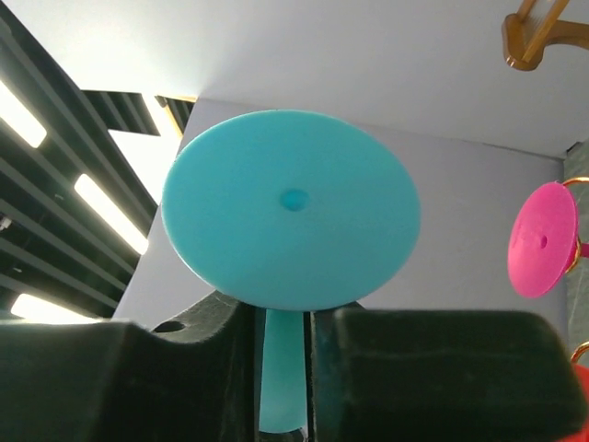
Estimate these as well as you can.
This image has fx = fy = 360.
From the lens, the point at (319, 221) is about 10.1 centimeters away.
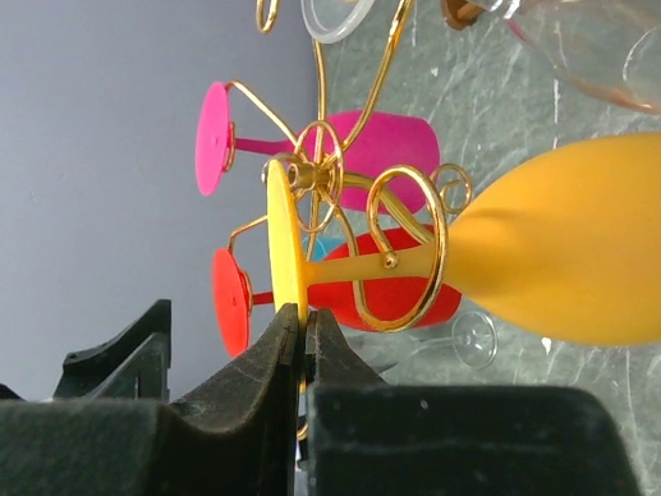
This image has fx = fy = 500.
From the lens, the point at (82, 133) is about 76.1 centimeters away.
